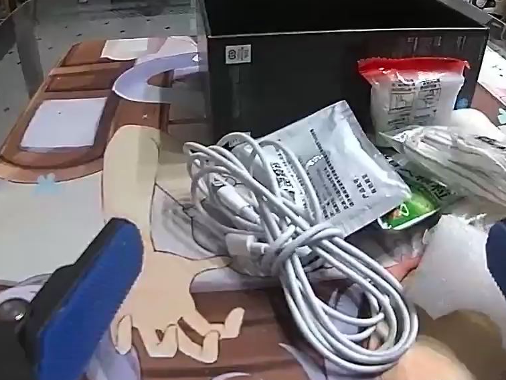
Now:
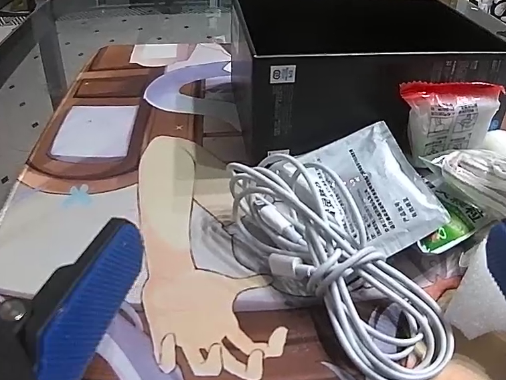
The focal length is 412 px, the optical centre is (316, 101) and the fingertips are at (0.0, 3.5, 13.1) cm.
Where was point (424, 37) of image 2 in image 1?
[386, 15]
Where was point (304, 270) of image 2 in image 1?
[258, 247]
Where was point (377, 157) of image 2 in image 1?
[337, 136]
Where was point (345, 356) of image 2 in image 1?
[302, 337]
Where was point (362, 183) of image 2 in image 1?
[321, 162]
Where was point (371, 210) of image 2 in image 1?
[329, 187]
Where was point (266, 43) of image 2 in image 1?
[222, 24]
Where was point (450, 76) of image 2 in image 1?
[412, 52]
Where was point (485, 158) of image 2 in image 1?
[450, 133]
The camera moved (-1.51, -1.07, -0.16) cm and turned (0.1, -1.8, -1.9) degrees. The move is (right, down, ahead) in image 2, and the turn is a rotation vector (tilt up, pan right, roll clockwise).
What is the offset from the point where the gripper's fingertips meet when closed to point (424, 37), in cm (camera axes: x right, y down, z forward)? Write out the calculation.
Match in image 1: (386, 15)
Lens distortion: too large to triangulate
Depth ≈ 33.9 cm
Right of the camera ≈ 9.2 cm
Down from the camera ≈ -5.5 cm
Offset = (right, down, depth) - fingertips = (9.2, -5.5, 33.9) - (0.0, 3.5, 13.1) = (9.2, -9.0, 20.8) cm
Between the fingers? no
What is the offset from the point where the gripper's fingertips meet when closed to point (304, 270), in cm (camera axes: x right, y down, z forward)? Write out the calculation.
Match in image 1: (258, 247)
Lens distortion: significant, but it mostly cancels in the depth
Without the rotation = (258, 247) rotated by (-0.1, 1.8, 1.9) degrees = (266, 245)
Disparity in x = 266 - 304 = -38 px
Pixels from centre = 266 - 316 = -50 px
Depth = (focal length × move right - pixels from centre × move ahead) / disparity = (412 × (-1.51) - (-50) × (-0.16)) / (-38) = (-622.12 - 8) / (-38) = -630.12 / (-38) = 16.6 cm
Right of the camera ≈ -0.5 cm
Down from the camera ≈ 7.2 cm
Offset = (right, down, depth) - fingertips = (-0.5, 7.2, 16.6) - (0.0, 3.5, 13.1) = (-0.5, 3.7, 3.5) cm
Between the fingers? no
